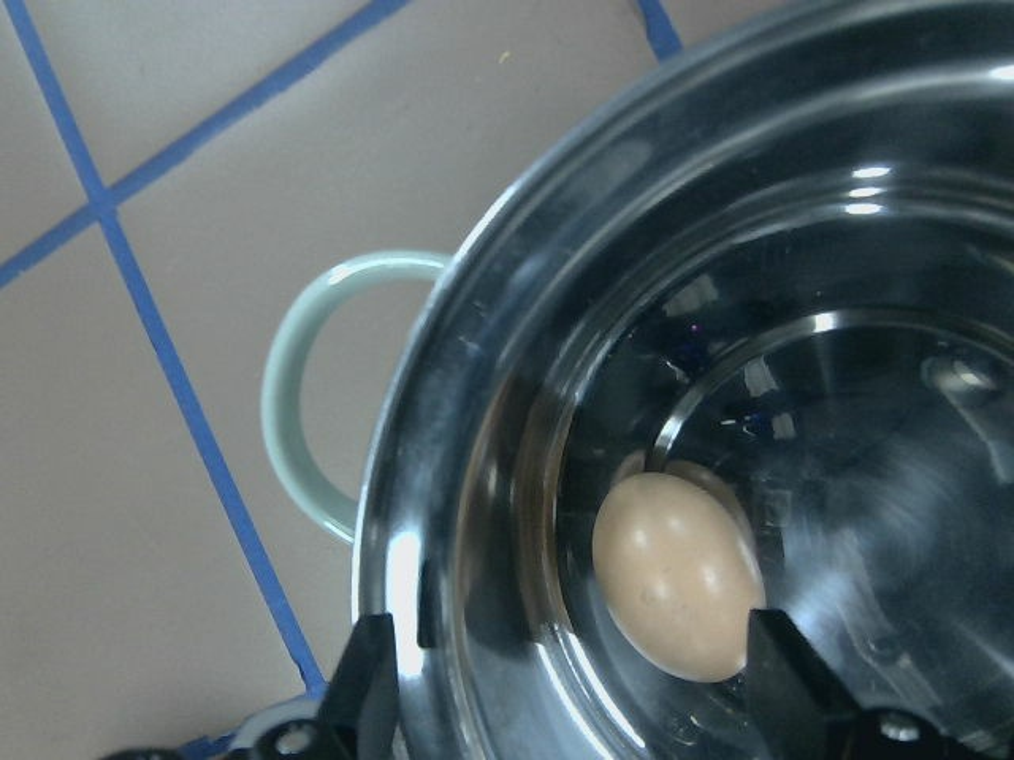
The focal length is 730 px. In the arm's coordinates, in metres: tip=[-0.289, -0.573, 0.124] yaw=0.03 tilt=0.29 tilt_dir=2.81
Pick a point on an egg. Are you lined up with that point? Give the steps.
Egg: pixel (677, 577)
Spot straight below the gripper: (604, 578)
Offset right in the picture ≈ 0.021 m
Offset up in the picture ≈ 0.001 m
Picture right, in the arm's axes = (cos(yaw), sin(yaw)) = (cos(0.03), sin(0.03)) = (1.000, 0.030)
Picture up, in the arm's axes = (-sin(yaw), cos(yaw)) = (-0.030, 1.000)
Move = offset right · picture right + offset up · picture up = 0.021 · (1.000, 0.030) + 0.001 · (-0.030, 1.000) = (0.021, 0.002) m
Target = tip + move = (-0.289, -0.573) + (0.021, 0.002) = (-0.268, -0.571) m
Length of the move = √(0.021² + 0.002²) = 0.021 m
Lined up (within 0.02 m)? 0.021 ≥ 0.02, so no
